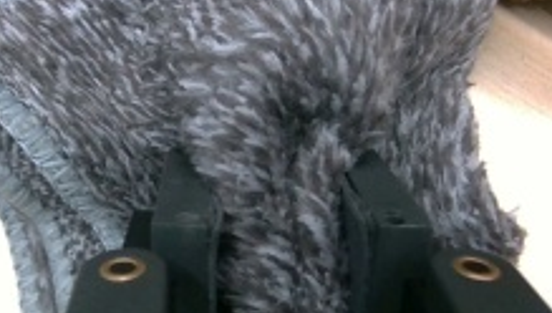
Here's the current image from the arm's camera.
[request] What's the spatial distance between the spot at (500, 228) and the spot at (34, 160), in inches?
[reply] Roughly 3.3 in.
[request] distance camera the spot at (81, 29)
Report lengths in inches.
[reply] Looks like 4.2 in.
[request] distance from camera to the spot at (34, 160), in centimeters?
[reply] Estimated at 9.2 cm.
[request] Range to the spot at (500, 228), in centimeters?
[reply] The camera is 10.3 cm from the spot at (500, 228).
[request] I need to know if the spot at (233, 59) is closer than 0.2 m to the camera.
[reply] yes
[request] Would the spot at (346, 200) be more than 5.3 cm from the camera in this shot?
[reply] yes
